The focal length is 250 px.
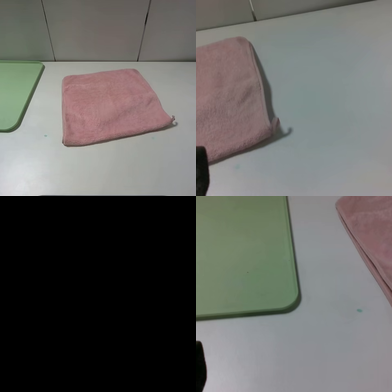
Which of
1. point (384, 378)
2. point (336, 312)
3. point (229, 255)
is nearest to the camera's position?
point (384, 378)

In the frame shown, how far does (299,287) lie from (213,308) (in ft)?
0.470

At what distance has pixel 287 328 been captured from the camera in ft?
1.243

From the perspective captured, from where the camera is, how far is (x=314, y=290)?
417mm

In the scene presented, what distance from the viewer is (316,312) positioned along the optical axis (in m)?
0.394

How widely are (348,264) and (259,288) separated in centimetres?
16.7

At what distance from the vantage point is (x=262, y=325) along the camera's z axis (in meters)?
0.382

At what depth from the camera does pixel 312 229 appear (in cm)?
49.5

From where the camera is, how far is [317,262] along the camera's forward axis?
450 millimetres

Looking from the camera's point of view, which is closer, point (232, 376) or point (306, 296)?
point (232, 376)

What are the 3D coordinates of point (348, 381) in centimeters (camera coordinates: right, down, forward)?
(7.3, 11.9, 33.7)

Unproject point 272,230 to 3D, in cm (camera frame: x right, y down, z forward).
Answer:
(-4.2, -12.4, 48.9)

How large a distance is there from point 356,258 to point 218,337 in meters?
0.273

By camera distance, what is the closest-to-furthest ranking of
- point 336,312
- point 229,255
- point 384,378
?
1. point 384,378
2. point 336,312
3. point 229,255

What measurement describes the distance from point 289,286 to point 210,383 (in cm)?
18.8

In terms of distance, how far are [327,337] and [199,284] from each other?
22.8cm

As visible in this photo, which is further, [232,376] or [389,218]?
[389,218]

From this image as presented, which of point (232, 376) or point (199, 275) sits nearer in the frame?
point (232, 376)

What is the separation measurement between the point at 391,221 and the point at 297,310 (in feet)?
0.872

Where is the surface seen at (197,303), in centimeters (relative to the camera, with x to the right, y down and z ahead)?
(-15.4, 1.6, 40.1)

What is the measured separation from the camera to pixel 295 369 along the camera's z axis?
0.345m

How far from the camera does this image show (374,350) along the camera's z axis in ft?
1.183

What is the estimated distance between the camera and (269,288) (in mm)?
416
